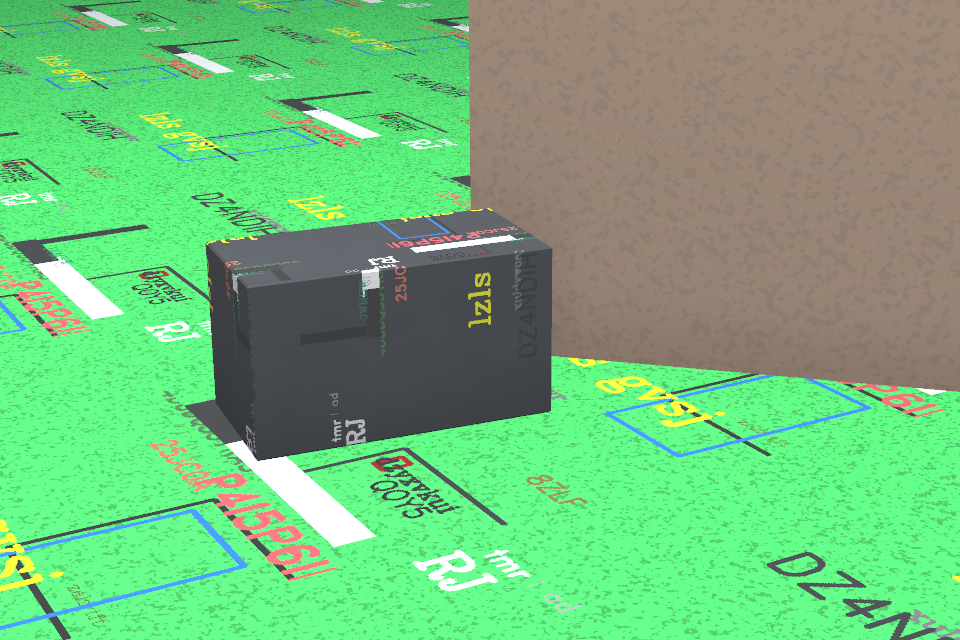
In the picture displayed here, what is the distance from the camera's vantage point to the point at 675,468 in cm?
64.1

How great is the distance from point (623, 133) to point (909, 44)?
12.3cm

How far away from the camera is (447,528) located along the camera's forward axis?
0.594 metres

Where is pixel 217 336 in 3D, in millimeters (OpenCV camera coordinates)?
(-107, 7, 685)

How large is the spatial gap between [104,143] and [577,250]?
0.526 m

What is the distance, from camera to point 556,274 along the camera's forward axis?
29.30 inches

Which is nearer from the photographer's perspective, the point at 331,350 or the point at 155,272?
the point at 331,350

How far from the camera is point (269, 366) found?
0.639 metres

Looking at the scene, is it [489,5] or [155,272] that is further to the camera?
[155,272]

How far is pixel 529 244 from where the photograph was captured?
26.54 inches

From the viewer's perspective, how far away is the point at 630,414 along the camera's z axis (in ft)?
2.270

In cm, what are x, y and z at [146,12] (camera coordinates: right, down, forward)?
(-33.9, -31.2, 170.3)

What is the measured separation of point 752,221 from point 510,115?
0.114 metres

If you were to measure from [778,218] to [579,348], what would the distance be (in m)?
0.108

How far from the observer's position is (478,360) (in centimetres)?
67.4

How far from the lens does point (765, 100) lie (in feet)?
2.279

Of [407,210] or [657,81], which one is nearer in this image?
[657,81]
